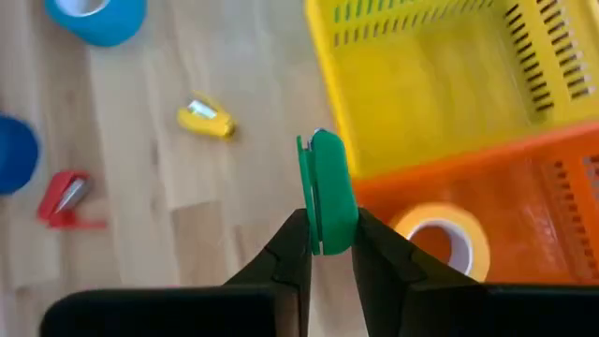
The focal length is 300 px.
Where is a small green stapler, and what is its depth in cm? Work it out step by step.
Position in the image: (326, 191)
Edge pixels: (320, 128), (338, 254)
Size in the image = √((338 − 320)² + (254 − 128)²) = 127 px
Real size ≈ 4.0 cm
Depth = focal length × real size / size in the image = 300 × 4.0 / 127 = 9.4 cm
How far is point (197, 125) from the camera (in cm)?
20.9
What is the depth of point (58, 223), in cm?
21.0
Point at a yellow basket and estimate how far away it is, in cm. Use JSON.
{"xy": [440, 76], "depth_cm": 21.9}
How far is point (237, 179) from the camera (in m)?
0.221
